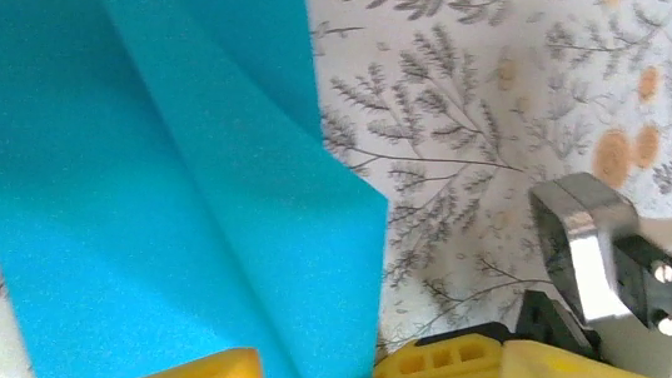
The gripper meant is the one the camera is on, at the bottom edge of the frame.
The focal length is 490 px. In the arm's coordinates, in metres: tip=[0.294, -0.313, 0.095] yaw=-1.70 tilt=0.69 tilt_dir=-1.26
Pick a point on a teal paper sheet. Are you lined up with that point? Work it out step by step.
Teal paper sheet: at (177, 220)
Spot straight below the gripper: (244, 272)
Gap right in the picture ≈ -0.016 m
Gap up in the picture ≈ 0.018 m
Picture right, in the arm's axes = (cos(yaw), sin(yaw)) = (cos(-1.70), sin(-1.70)) = (-0.129, -0.992)
Picture up, in the arm's axes = (-sin(yaw), cos(yaw)) = (0.992, -0.129)
Move = gap right * picture right + gap up * picture up = -0.016 * (-0.129, -0.992) + 0.018 * (0.992, -0.129) = (0.020, 0.014) m
Goal = tip + move = (0.294, -0.313) + (0.020, 0.014) = (0.314, -0.299) m
Distance to move = sqrt(0.020^2 + 0.014^2) = 0.024 m
Lined up (within 0.02 m)? 0.024 >= 0.02, so no
